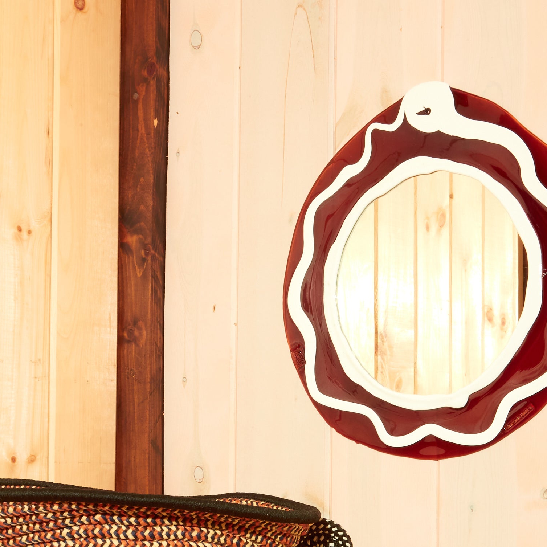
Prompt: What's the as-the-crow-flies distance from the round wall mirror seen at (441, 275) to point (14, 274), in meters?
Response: about 0.48 metres

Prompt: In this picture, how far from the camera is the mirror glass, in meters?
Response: about 1.65 metres

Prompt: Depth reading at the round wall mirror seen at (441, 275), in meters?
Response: about 1.64 metres

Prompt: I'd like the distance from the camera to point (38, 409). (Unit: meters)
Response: about 1.75 metres

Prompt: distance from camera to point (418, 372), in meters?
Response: about 1.65 metres

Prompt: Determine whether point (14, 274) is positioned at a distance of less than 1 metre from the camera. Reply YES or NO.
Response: NO

